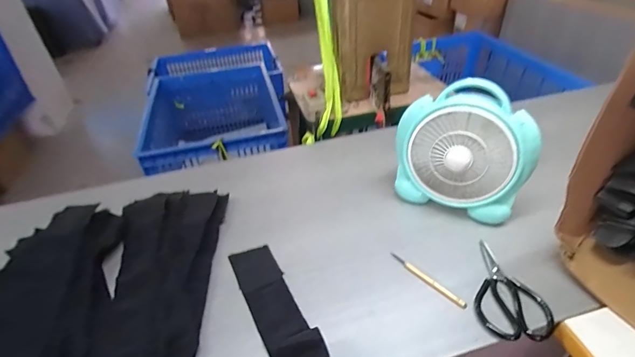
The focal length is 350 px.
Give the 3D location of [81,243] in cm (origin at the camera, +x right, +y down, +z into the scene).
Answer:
(-43.2, 11.9, 64.6)

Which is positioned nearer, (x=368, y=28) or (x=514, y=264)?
(x=514, y=264)

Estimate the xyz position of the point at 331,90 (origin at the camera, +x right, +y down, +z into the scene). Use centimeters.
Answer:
(3.9, -25.2, 101.2)

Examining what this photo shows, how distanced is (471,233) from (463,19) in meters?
2.171

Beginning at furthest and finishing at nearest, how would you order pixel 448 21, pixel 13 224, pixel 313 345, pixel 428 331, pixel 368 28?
pixel 448 21, pixel 368 28, pixel 13 224, pixel 428 331, pixel 313 345

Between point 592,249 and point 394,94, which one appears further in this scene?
point 394,94

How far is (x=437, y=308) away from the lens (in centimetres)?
55.7

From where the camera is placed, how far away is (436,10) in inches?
96.51

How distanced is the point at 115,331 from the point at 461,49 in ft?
6.524

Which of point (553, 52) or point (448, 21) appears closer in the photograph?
point (553, 52)

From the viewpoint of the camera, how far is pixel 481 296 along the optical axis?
562 mm

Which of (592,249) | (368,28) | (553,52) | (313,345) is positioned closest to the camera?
(313,345)

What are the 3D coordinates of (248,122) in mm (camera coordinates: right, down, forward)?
(-422, -342, 2172)

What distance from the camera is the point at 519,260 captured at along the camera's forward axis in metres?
0.606

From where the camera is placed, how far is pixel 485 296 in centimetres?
56.2

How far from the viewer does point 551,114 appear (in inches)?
31.28

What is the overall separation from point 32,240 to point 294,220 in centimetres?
50.2

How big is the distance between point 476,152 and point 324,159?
332 mm

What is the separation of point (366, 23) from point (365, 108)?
0.231 m

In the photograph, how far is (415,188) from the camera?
28.53 inches

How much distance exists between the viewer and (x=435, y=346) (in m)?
0.512

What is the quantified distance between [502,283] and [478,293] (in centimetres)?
4.5

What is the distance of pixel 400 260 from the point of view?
24.79 inches
